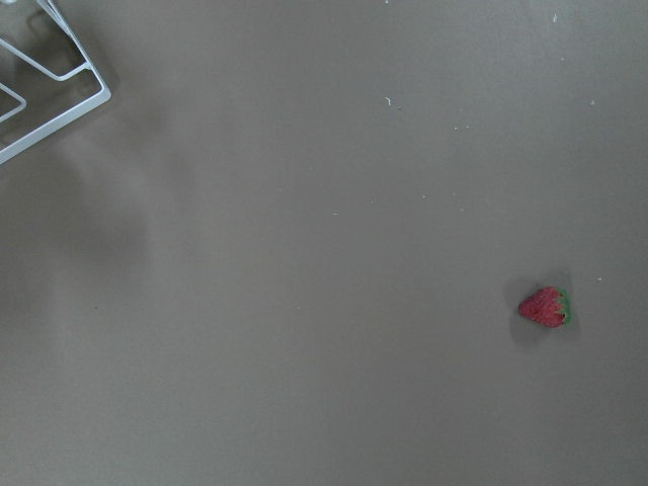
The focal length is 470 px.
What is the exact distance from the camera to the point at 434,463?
0.371 meters

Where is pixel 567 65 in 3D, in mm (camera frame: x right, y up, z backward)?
(208, 155, -402)

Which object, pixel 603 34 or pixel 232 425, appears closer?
pixel 232 425

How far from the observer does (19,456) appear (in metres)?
0.355

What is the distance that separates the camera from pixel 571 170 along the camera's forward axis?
1.297 ft

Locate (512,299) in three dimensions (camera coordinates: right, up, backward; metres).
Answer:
(0.154, -0.044, -0.384)

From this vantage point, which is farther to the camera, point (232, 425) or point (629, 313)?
point (629, 313)

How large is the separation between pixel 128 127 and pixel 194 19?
0.343 ft

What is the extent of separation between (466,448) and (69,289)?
1.102 feet

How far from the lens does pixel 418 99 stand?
15.46 inches

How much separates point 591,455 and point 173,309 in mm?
355

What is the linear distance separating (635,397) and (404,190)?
25.4 centimetres

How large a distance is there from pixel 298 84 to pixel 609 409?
0.368 m

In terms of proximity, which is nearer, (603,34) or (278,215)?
(278,215)

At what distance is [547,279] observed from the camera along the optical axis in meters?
0.387

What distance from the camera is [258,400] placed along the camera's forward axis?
368 mm

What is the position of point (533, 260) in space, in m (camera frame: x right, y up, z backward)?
(0.172, -0.012, -0.388)

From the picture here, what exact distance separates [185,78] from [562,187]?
1.063 ft

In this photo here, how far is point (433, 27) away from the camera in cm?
39.8

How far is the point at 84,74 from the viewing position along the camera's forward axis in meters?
0.375

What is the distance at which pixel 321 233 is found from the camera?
0.380 metres
